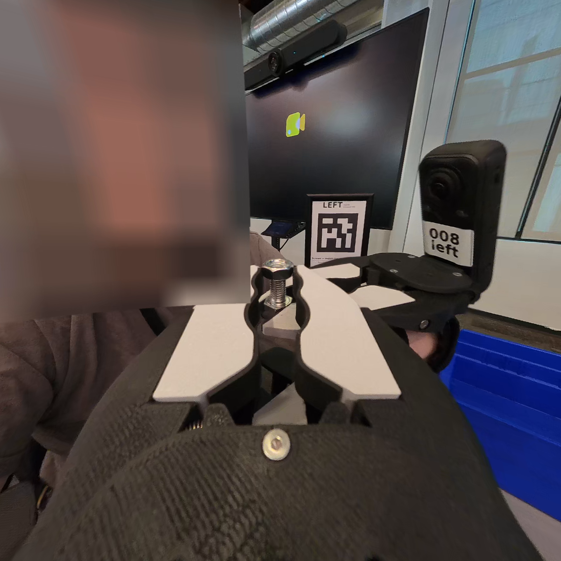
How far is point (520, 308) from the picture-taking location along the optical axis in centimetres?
213.2

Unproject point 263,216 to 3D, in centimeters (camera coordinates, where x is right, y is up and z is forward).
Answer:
(-14.3, 55.4, 203.2)

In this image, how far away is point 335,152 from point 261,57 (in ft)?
7.630

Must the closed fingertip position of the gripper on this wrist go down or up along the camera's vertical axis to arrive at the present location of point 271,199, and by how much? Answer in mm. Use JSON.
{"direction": "up", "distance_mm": 658}

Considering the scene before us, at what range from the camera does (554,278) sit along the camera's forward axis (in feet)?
6.407

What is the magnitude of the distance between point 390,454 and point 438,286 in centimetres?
13.6

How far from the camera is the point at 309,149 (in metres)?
1.576

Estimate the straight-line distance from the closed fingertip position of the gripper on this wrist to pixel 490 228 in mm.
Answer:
144

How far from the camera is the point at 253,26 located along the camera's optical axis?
2494mm

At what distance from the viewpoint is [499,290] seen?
2202 millimetres

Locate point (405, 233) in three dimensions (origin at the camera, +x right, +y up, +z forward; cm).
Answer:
(137.1, 51.3, 257.6)

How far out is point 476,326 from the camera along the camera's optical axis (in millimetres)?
2119

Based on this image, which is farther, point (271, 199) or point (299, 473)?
point (271, 199)

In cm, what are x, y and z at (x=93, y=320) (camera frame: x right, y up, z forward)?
(-21.1, -4.5, 26.5)

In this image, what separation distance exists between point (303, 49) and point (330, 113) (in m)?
0.374

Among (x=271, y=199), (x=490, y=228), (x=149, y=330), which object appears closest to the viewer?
(x=490, y=228)

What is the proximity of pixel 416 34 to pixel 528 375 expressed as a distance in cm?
145.8

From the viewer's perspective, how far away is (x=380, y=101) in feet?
4.036

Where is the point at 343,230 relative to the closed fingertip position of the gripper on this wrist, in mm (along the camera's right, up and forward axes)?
(248, 186, 772)

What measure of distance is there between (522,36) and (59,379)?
3.329 metres

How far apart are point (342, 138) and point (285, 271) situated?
1.572 m

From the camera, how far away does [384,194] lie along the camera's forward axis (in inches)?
51.98

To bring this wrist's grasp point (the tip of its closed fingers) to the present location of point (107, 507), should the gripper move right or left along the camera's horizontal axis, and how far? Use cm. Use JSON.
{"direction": "left", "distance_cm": 2.9}

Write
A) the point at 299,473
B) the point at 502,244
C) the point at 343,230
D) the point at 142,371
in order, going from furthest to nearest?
the point at 502,244
the point at 343,230
the point at 142,371
the point at 299,473

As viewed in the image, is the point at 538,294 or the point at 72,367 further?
the point at 538,294

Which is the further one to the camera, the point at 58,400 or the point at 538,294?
the point at 538,294

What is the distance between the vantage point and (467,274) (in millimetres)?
175
